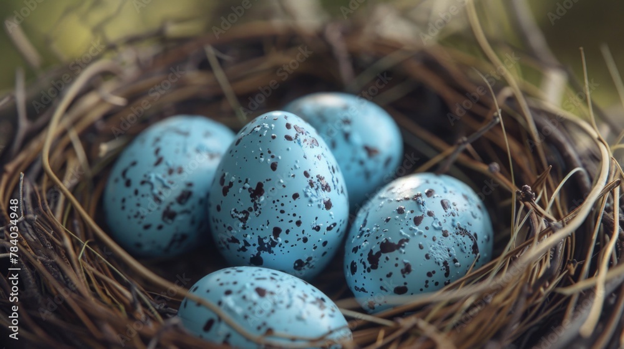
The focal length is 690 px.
Which of the spot at pixel 385,79 or the spot at pixel 114,230 is the shorter distance from the camera?

the spot at pixel 114,230

If I'm looking through this camera, how far away is the blue speckled egg near 279,197? Roughly is fine.

about 11 centimeters

I want to know how far the spot at pixel 188,43 is from the camera. Roughly is fine.

about 15 centimeters

At what distance from the camera does the spot at pixel 253,217 appear? Roughly is fine.

about 11 centimeters

Distance of the blue speckled egg near 279,197 relative to the spot at pixel 385,79? Roughly is fine.

about 5 centimeters

